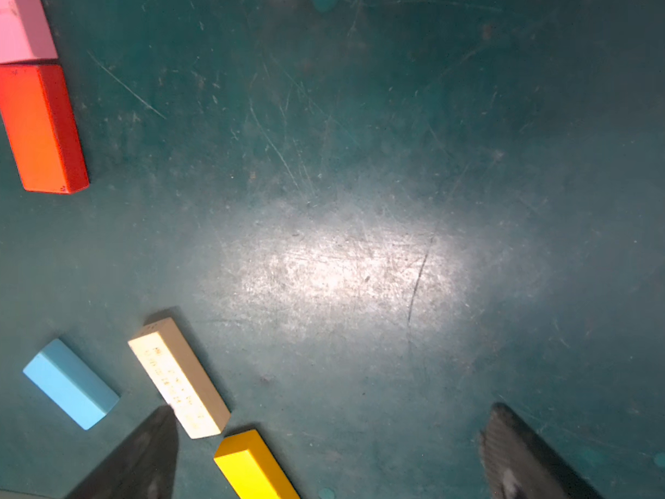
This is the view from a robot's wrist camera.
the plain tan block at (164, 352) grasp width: 1 in
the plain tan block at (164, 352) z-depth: 9 in
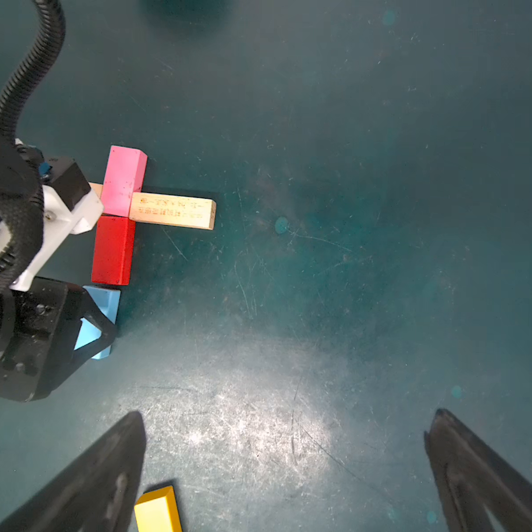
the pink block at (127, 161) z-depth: 11 in
